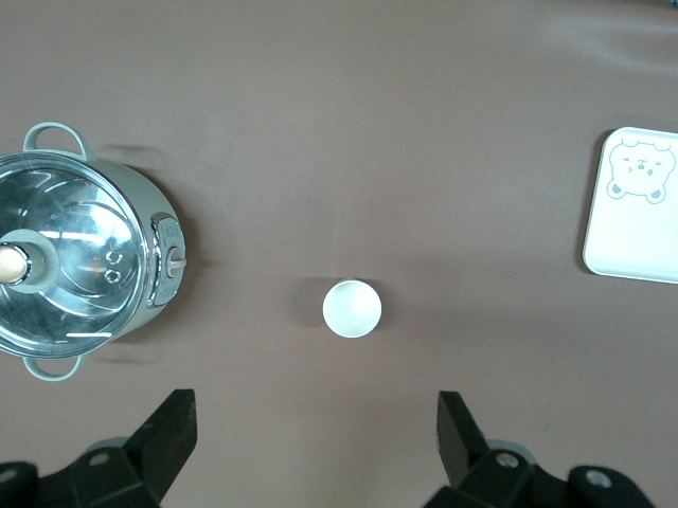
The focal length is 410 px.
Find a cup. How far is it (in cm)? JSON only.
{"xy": [352, 307], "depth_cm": 55.0}
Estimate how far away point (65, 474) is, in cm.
10.4
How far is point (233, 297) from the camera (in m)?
0.620
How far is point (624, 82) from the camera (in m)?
0.601
